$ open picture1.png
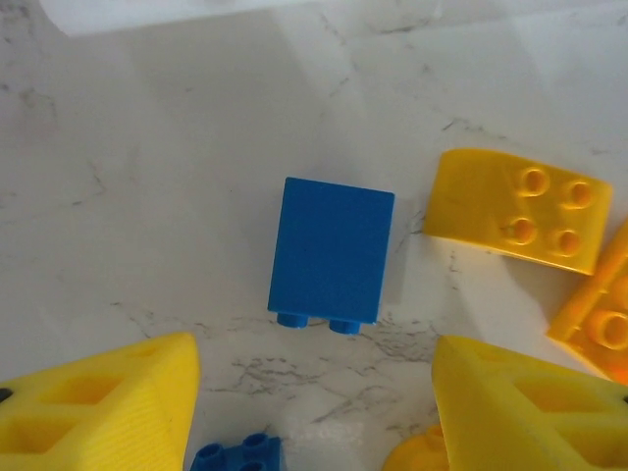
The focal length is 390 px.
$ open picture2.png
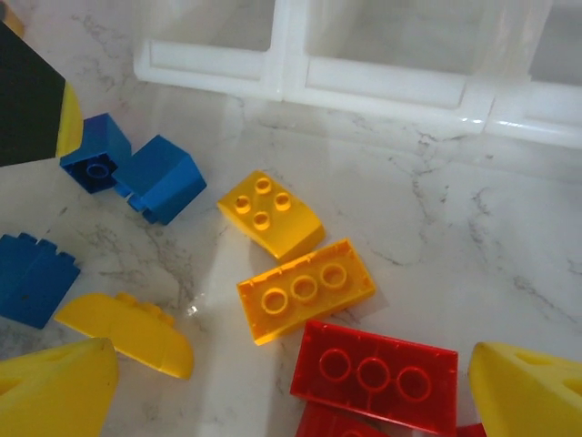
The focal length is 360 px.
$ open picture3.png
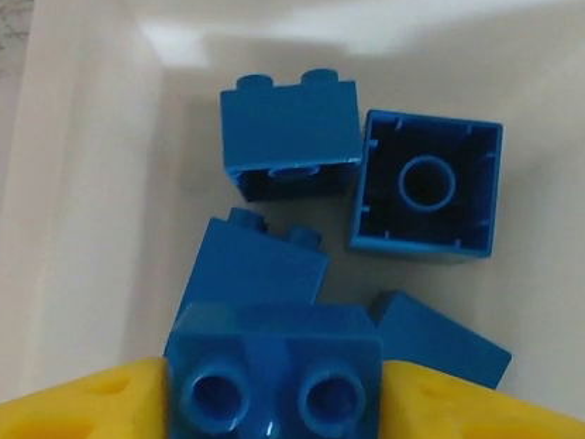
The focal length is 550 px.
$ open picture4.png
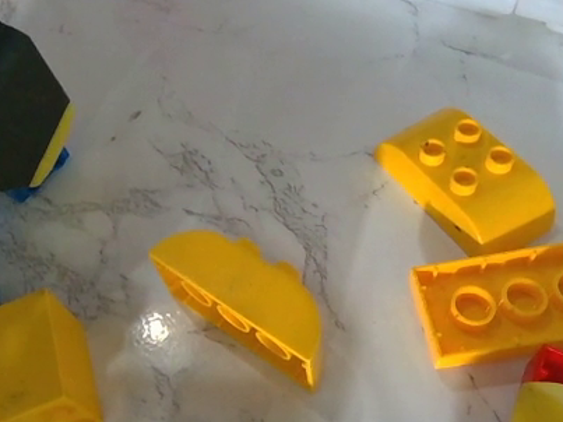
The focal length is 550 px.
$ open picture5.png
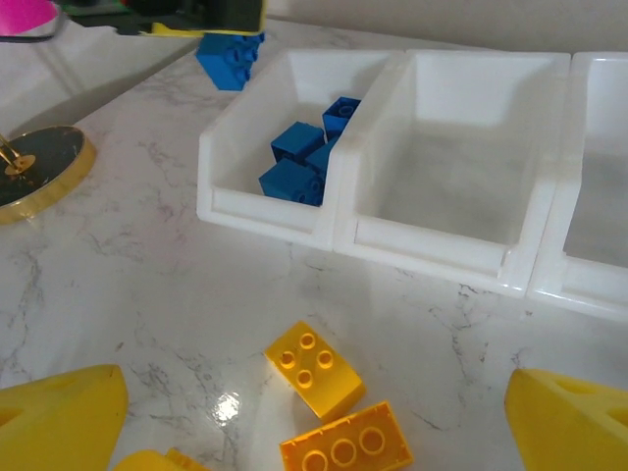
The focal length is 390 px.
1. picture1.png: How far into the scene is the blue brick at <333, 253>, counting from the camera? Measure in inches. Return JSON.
{"estimate_in": 4.3}
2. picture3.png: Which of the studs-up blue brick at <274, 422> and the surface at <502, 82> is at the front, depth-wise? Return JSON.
{"estimate": "studs-up blue brick at <274, 422>"}
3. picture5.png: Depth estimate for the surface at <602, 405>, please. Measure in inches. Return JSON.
{"estimate_in": 2.8}
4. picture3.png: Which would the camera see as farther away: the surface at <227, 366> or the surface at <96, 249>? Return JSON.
{"estimate": "surface at <96, 249>"}
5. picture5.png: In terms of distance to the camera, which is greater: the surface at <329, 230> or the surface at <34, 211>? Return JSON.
{"estimate": "surface at <34, 211>"}
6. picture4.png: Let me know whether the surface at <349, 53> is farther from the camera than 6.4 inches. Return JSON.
{"estimate": true}
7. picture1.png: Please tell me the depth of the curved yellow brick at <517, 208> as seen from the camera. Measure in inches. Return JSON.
{"estimate_in": 4.9}
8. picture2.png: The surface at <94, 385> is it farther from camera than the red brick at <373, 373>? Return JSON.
{"estimate": false}
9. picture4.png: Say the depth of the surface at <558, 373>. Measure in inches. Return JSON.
{"estimate_in": 6.2}
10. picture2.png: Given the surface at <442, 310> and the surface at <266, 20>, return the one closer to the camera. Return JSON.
{"estimate": "surface at <442, 310>"}
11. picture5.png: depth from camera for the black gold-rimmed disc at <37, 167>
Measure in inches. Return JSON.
{"estimate_in": 17.0}
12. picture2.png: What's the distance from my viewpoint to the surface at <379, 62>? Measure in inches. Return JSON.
{"estimate_in": 10.7}
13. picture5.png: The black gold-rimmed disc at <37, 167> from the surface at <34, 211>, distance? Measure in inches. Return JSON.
{"estimate_in": 2.3}
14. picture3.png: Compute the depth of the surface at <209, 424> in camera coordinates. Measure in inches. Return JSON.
{"estimate_in": 3.1}
